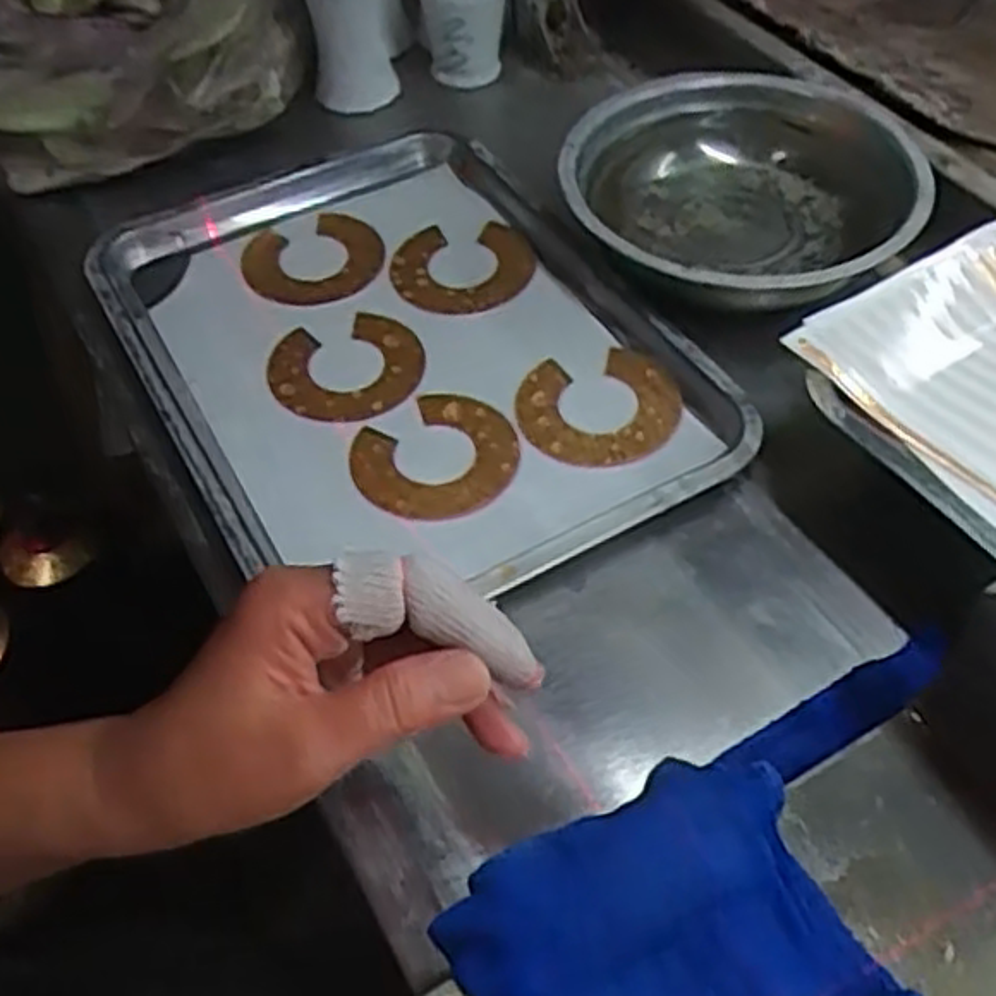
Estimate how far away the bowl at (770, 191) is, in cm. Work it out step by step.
Opposite edges: (561, 191), (936, 191)
True span ≈ 22.1 cm
Span in the image = 936 − 561 = 375 px
Focal length ≈ 1060 px
Depth = focal length × true span ÷ span in the image = 1060 × 22.1 ÷ 375 = 62.5 cm
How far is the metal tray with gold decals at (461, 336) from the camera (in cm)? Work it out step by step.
Opposite edges: (240, 573), (694, 344)
True span ≈ 28.2 cm
Span in the image = √((694 − 240)² + (573 − 344)²) = 508 px
Depth = focal length × true span ÷ span in the image = 1060 × 28.2 ÷ 508 = 58.8 cm
